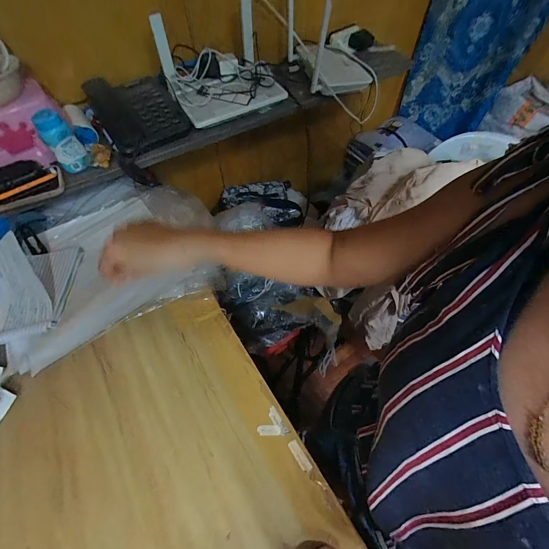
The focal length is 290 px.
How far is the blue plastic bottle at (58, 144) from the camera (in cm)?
51.6
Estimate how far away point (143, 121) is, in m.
0.552
